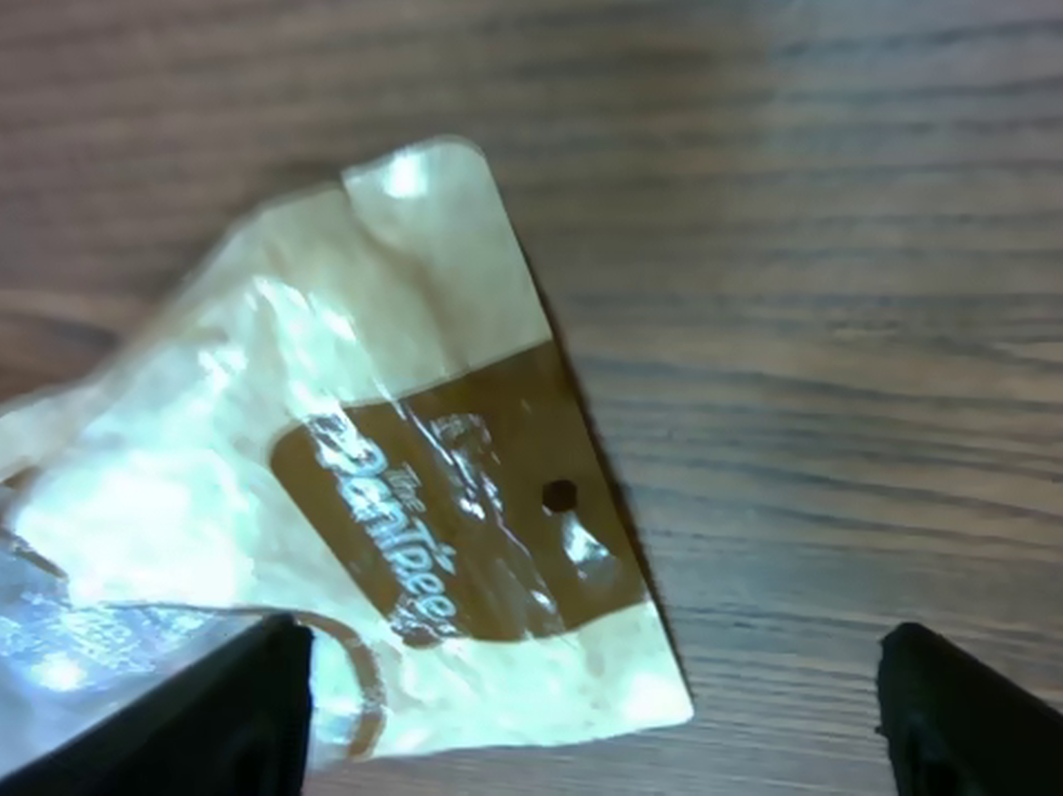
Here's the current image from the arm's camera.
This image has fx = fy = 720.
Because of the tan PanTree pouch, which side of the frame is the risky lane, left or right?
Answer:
Left
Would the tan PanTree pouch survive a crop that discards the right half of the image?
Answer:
Yes
